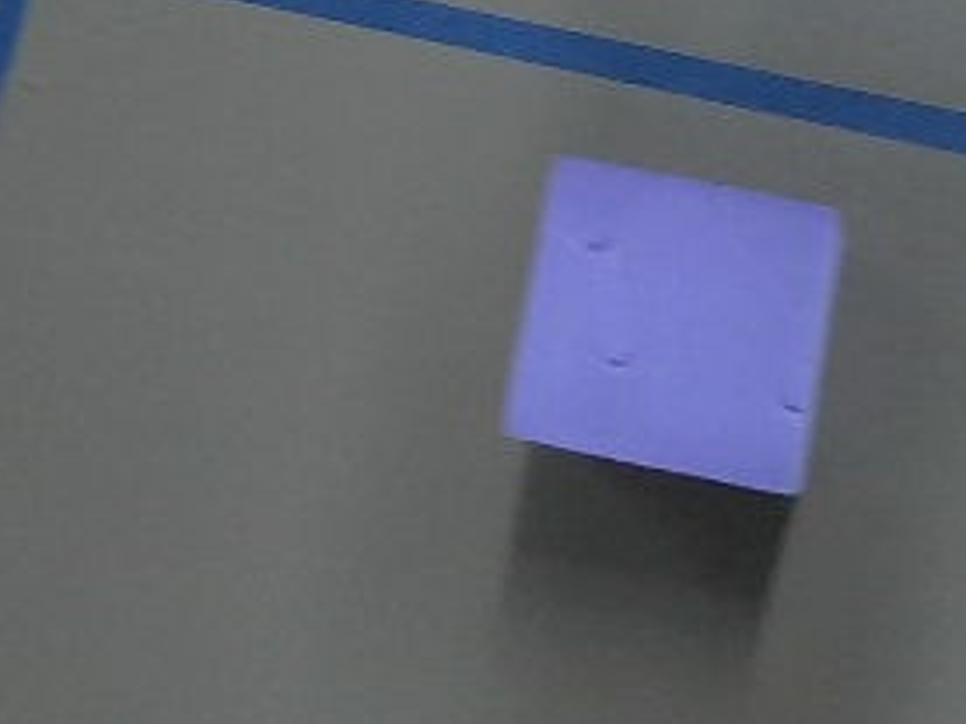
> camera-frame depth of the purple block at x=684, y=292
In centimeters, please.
~33.8 centimetres
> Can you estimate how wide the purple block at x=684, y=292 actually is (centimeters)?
~6.3 centimetres
